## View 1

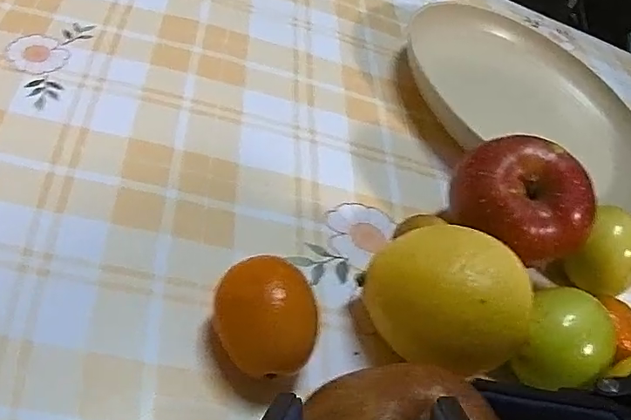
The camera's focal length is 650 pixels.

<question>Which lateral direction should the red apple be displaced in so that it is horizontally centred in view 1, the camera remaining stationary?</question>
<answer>left</answer>
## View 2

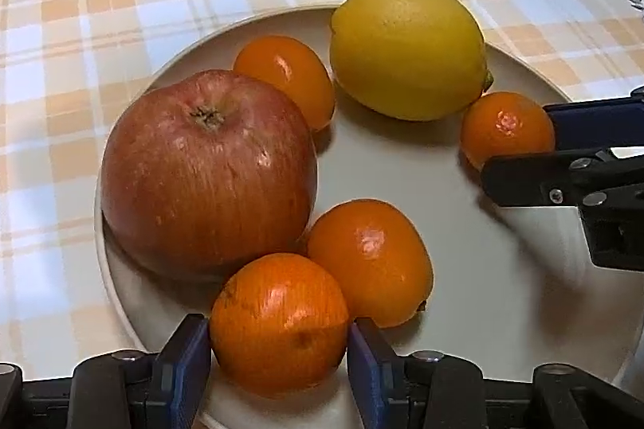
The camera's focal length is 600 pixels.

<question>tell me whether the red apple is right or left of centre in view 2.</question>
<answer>left</answer>
